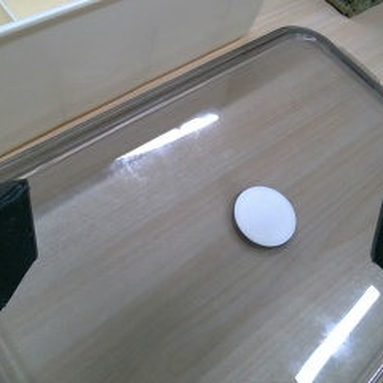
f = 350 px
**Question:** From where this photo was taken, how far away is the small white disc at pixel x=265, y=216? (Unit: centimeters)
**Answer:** About 19.0 cm

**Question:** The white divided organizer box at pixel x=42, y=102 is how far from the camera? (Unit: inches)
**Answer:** About 6.6 in

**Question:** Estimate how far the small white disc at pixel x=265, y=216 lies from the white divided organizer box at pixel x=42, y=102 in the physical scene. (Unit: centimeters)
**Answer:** About 12.9 cm

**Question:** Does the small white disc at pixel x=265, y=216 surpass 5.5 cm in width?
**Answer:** No

